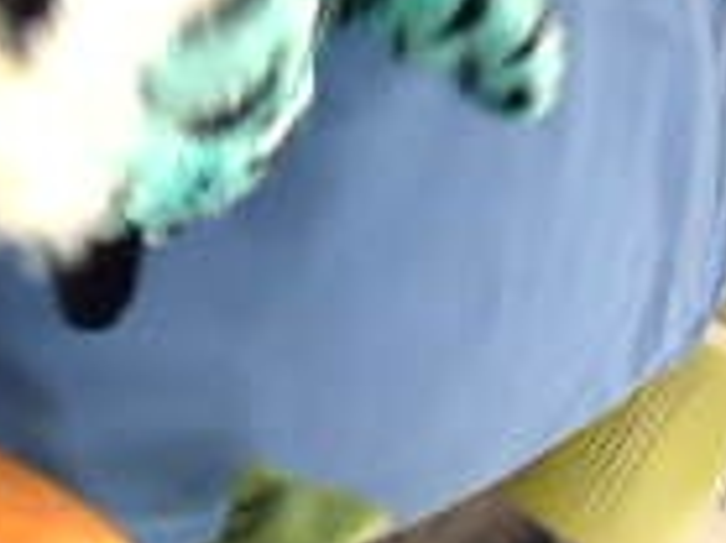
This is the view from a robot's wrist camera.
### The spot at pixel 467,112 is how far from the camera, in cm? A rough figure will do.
13

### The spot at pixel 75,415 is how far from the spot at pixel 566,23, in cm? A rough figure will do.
24

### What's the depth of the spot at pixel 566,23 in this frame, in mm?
143

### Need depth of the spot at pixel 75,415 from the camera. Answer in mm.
97

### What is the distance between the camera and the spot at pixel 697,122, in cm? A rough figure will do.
24

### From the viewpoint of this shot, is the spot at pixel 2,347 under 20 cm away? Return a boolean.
True

